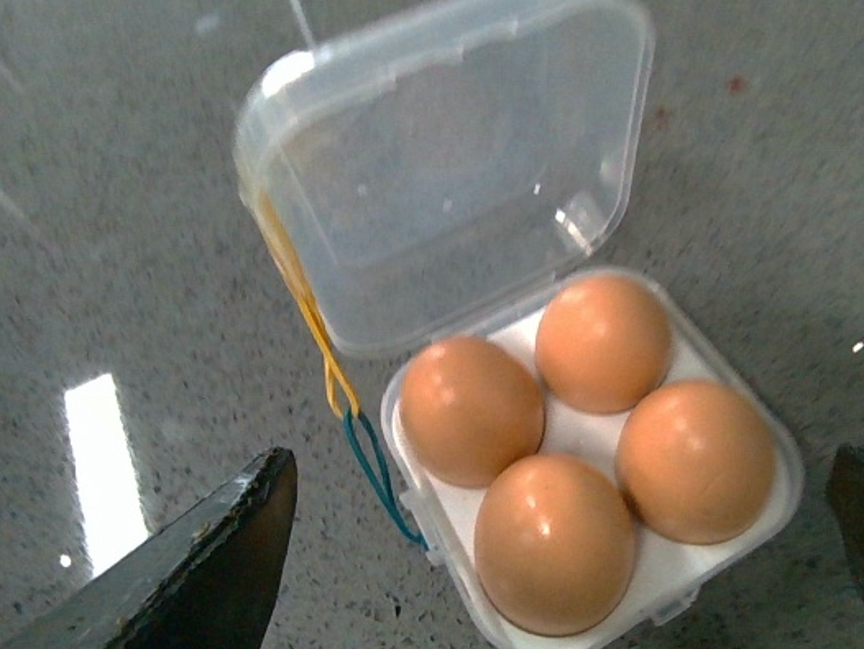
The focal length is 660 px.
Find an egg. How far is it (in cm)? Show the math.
Position in the image: (556, 526)
Edges: (555, 454), (555, 635)
Span in the image = 635 - 454 = 181 px
Actual span ≈ 4.3 cm
Depth = focal length × actual span / span in the image = 660 × 4.3 / 181 = 15.7 cm
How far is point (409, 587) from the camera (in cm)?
20.5
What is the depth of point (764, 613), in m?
0.192
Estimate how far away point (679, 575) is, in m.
0.166
